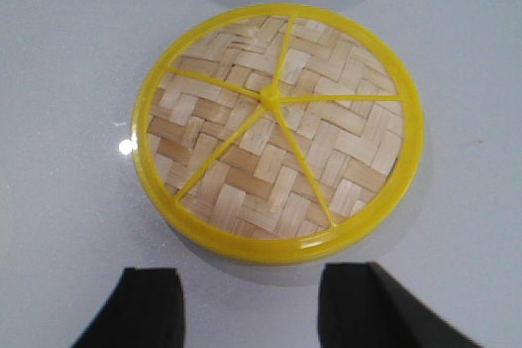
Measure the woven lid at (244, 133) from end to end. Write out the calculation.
Actual span ≈ 21.9 cm
Edges: (133, 133), (421, 133)
Span in the image = 421 - 133 = 288 px
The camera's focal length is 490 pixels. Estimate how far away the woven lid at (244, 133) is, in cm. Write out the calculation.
Depth = focal length · actual span / span in the image = 490 · 21.9 / 288 = 37.3 cm
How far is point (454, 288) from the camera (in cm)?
33.4
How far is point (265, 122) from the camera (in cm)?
35.5
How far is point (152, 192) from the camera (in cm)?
36.3
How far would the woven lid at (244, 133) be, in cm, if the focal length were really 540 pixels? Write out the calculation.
Depth = focal length · actual span / span in the image = 540 · 21.9 / 288 = 41.1 cm
